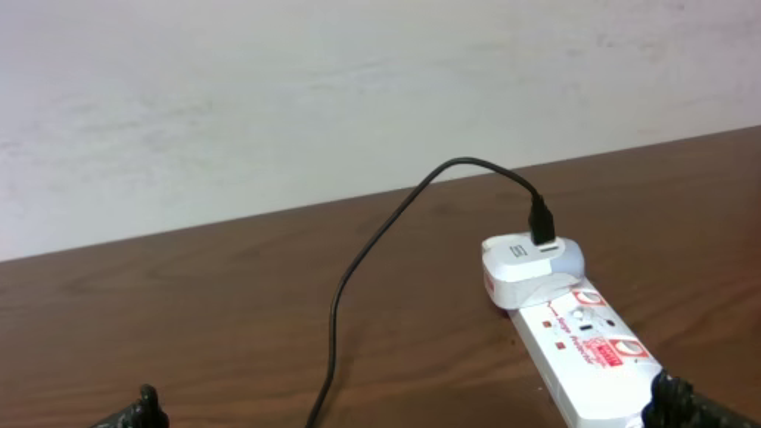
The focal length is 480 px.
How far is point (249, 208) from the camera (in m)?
0.62
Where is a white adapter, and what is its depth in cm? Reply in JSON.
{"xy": [530, 272], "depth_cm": 32.9}
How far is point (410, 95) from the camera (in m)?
0.56
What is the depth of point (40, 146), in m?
0.55
